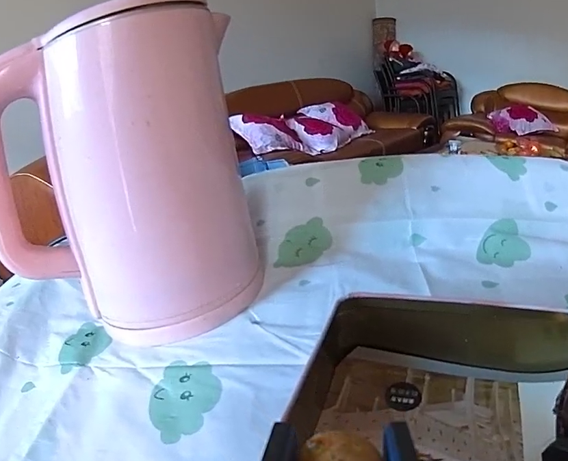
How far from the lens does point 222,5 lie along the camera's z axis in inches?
110.75

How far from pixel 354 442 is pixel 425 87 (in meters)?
4.104

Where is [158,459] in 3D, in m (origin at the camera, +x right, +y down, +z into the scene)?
(-0.066, 0.108, 0.178)

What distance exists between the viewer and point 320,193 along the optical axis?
15.57 inches

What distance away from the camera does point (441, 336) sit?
0.201 meters

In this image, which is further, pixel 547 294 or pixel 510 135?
pixel 510 135

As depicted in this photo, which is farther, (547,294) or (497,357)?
(547,294)

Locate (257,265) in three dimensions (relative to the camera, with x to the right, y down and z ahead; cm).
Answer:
(-2.1, 2.7, 33.0)

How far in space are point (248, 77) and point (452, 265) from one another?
309.2 cm

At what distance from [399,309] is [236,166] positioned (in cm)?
16.5

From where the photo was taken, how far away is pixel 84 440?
0.638 ft

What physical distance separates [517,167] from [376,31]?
4566mm

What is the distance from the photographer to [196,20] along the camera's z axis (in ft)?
0.802

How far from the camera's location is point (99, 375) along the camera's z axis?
249 mm

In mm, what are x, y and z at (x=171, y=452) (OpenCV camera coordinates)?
(-59, 106, 181)

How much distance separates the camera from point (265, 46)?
125.65 inches

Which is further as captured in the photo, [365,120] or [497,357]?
[365,120]

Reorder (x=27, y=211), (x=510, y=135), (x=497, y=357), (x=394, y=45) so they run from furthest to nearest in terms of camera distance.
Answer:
(x=394, y=45)
(x=510, y=135)
(x=27, y=211)
(x=497, y=357)

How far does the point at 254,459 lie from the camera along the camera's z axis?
171mm

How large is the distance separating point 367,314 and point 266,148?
88.12 inches

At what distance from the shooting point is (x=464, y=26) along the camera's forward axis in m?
3.720

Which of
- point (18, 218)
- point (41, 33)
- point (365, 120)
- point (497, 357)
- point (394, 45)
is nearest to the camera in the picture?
point (497, 357)

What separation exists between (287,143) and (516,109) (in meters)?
2.074
